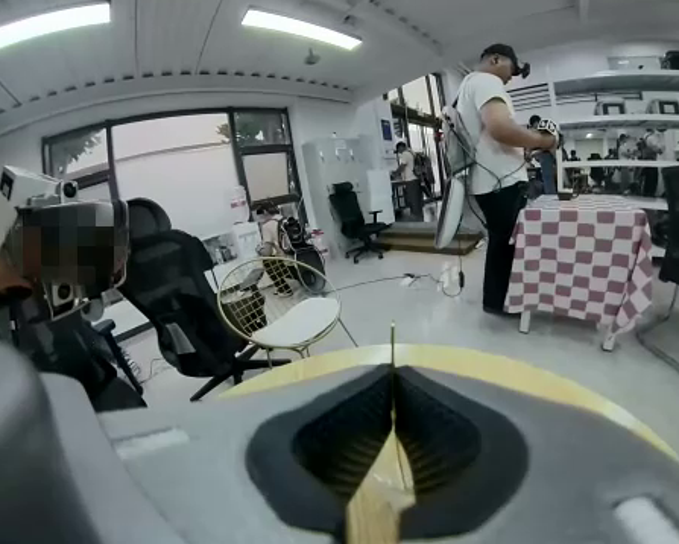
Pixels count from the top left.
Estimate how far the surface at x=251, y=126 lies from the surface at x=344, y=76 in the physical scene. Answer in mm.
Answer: 1763mm
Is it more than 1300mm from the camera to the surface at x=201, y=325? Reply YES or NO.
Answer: NO
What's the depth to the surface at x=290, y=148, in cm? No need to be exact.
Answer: 378cm
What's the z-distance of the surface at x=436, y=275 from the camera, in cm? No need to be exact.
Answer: 228cm
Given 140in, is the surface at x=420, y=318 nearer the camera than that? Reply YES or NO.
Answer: YES
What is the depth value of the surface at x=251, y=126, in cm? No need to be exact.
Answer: 333cm
